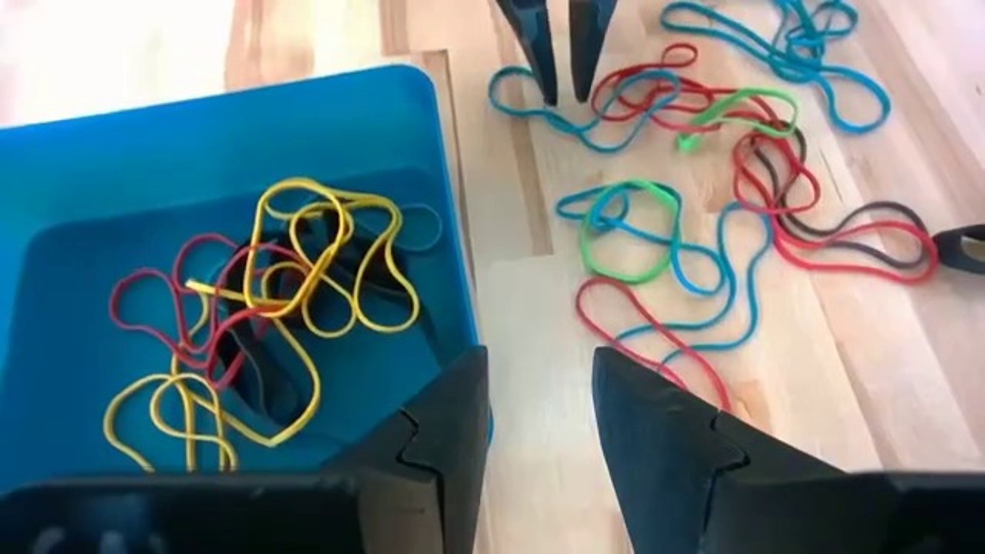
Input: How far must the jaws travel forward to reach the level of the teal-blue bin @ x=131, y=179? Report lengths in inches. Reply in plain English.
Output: Along the gripper's pointing direction, the teal-blue bin @ x=131, y=179 lies ahead of the fingertips by 6.5 in.
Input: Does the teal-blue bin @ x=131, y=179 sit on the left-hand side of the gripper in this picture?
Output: Yes
